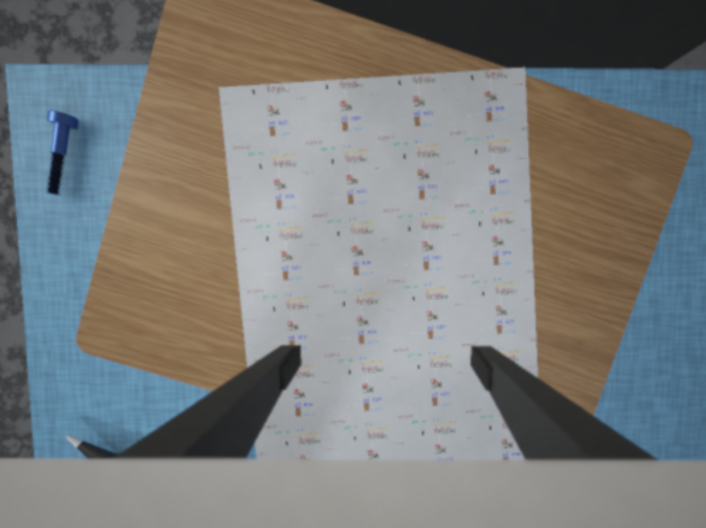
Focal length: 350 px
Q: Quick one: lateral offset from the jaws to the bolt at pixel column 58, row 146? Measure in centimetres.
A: Left by 21.5 centimeters
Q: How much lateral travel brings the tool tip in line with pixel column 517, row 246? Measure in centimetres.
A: Right by 9.4 centimeters
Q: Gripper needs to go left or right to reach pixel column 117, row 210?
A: Left
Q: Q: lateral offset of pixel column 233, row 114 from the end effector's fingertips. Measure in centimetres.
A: Left by 10.4 centimeters
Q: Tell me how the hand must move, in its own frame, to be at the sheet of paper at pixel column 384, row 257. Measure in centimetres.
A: Left by 0.1 centimeters, up by 2.8 centimeters, forward by 11.7 centimeters
